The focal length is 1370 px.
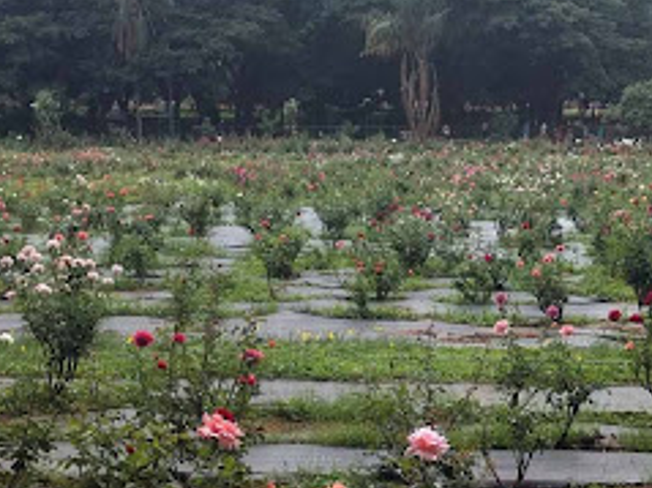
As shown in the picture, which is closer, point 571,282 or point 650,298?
point 650,298

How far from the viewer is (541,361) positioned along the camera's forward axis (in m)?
6.90

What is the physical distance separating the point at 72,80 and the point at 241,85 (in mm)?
5565

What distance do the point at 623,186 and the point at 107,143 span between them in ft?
65.9

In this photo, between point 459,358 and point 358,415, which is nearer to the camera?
point 358,415

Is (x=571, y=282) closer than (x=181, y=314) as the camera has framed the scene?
No

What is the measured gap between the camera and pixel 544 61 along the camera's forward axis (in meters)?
42.4

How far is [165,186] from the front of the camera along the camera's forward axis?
19980 mm

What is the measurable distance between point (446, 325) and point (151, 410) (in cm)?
545

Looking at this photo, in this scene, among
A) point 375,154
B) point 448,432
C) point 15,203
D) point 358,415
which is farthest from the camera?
point 375,154

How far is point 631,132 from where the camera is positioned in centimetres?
3613

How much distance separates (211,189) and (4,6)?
26.0 metres

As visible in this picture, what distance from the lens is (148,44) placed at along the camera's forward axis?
41.3 meters

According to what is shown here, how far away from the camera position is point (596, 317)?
10.7m

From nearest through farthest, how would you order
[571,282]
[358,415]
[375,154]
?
[358,415]
[571,282]
[375,154]

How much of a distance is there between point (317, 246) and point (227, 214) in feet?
14.3

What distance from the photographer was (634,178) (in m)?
20.4

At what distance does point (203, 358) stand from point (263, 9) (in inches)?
1501

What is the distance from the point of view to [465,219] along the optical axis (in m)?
15.9

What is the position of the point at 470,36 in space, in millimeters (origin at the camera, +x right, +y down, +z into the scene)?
(4460, -6389, 41973)

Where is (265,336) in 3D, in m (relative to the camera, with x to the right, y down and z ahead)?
(-0.42, 0.66, 9.83)

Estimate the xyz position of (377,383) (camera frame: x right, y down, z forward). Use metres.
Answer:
(0.30, 0.79, 7.77)

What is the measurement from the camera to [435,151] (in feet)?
101
